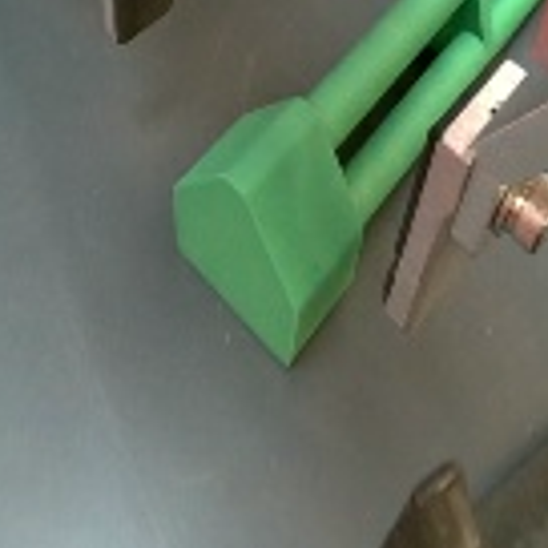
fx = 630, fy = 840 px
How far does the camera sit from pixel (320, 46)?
Approximately 20.5 centimeters.
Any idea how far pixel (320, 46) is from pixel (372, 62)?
They're about 5.0 centimeters apart.
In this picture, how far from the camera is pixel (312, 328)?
It's roughly 15.4 centimeters from the lens.
